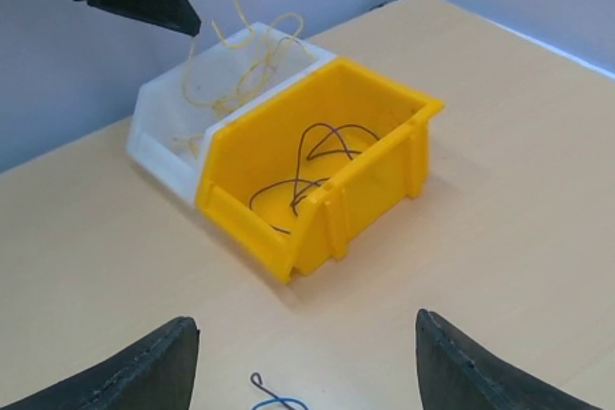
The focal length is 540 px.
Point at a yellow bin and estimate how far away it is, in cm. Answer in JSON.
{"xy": [301, 171], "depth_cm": 49.2}
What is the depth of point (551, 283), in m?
0.383
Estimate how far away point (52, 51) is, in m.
0.567
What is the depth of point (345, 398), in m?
0.350
